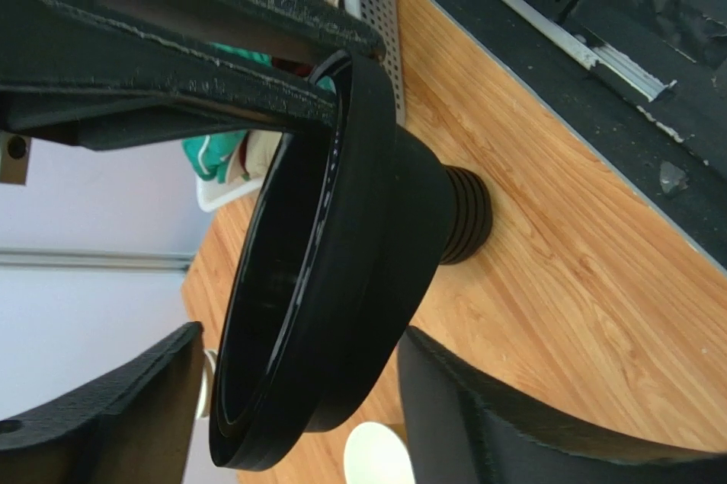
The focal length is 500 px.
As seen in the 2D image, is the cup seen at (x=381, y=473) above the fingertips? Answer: no
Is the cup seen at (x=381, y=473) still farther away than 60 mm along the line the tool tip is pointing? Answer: yes
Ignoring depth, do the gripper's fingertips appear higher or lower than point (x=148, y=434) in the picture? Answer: higher
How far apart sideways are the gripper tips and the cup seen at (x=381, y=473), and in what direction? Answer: right: 0.073 m
